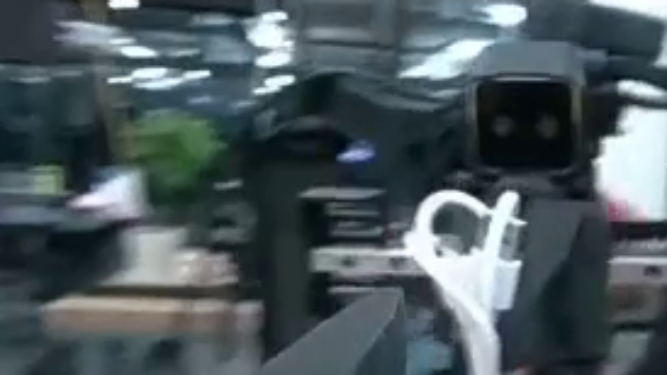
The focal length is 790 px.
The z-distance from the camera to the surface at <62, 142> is 4.47 meters.
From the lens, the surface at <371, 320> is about 0.09 meters away.
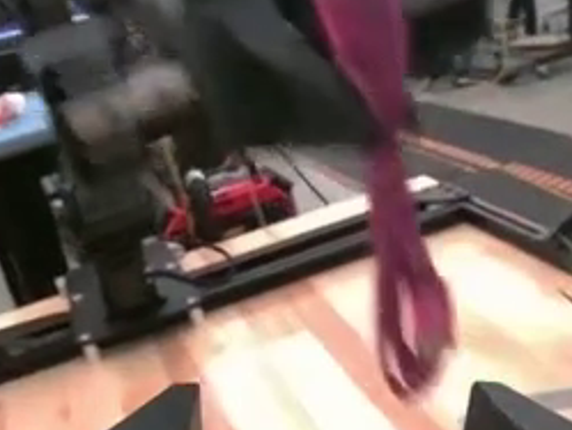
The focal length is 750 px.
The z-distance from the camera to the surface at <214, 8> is 0.27 meters.
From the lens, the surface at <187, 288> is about 0.77 meters away.
